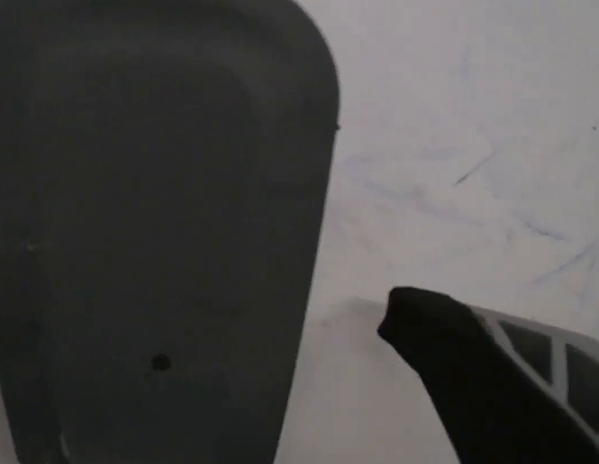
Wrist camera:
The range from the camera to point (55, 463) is eleven centimetres.
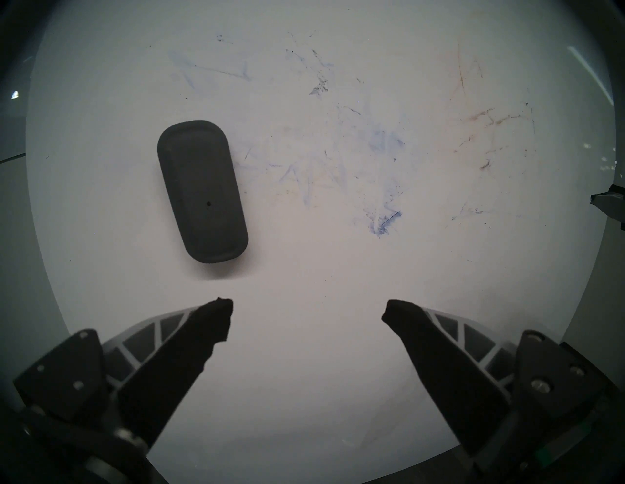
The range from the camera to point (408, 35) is twenty-one centimetres.
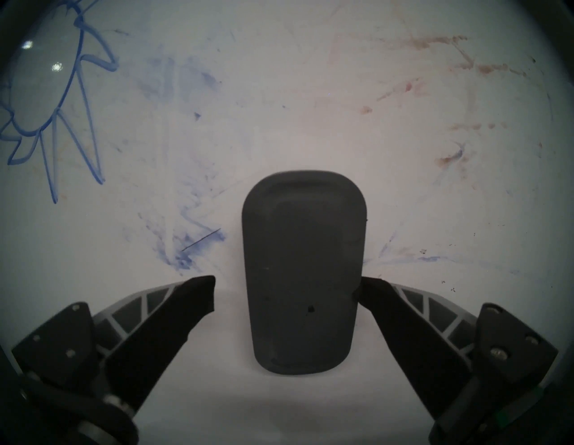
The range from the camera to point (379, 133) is eleven centimetres.
